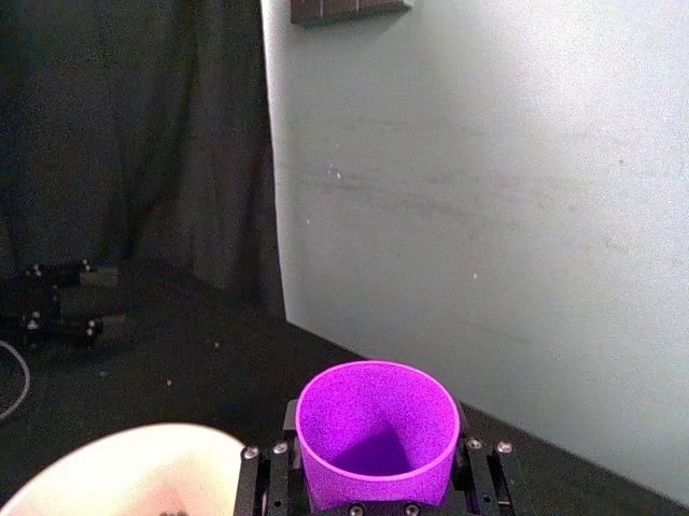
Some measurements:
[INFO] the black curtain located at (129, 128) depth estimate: 79 centimetres.
